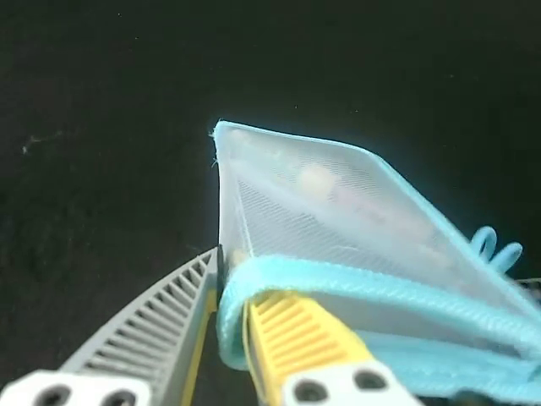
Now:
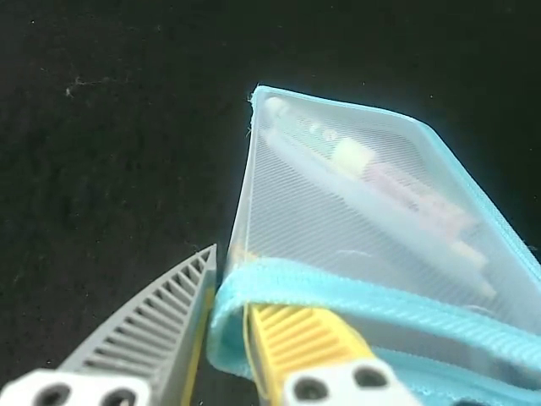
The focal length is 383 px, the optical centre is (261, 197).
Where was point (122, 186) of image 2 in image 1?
[84, 230]
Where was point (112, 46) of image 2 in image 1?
[63, 102]
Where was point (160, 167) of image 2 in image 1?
[118, 207]
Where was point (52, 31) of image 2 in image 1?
[4, 96]
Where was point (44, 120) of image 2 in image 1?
[4, 179]
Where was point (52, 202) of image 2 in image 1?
[19, 255]
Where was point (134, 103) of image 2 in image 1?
[88, 152]
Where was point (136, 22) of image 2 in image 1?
[83, 78]
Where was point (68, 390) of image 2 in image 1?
on the gripper
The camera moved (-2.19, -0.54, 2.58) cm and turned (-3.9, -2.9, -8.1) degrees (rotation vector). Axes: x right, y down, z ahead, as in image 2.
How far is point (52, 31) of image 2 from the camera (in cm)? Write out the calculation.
Match in image 1: (4, 96)
Lens distortion: small
With the camera's turn undone = (4, 96) rotated by (3.9, 2.9, 8.1) degrees = (44, 37)
Parallax in x = 44 - 52 = -8 px, too small to triangulate
Depth: about 35.4 cm
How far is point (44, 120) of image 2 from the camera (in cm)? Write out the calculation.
Match in image 1: (4, 179)
Lens distortion: small
With the camera's turn undone = (4, 179) rotated by (3.9, 2.9, 8.1) degrees = (36, 120)
Parallax in x = 36 - 44 = -8 px, too small to triangulate
Depth: about 32.0 cm
